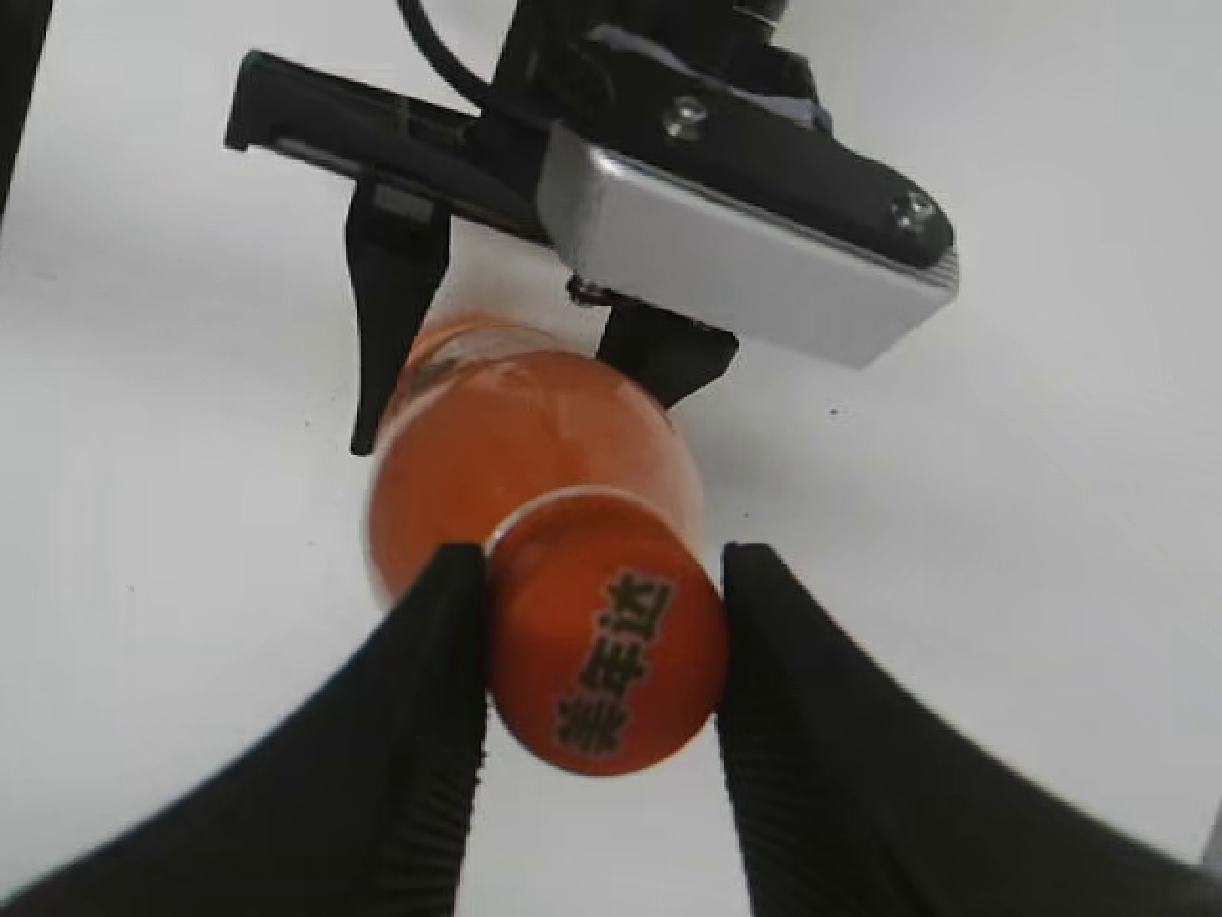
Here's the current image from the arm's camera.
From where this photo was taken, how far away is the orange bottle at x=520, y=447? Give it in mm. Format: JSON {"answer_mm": 141}
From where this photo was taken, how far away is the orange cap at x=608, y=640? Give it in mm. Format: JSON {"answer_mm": 104}
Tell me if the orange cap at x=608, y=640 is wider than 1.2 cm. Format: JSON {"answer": true}
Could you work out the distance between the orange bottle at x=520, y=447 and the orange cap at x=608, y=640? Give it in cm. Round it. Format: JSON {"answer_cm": 4}
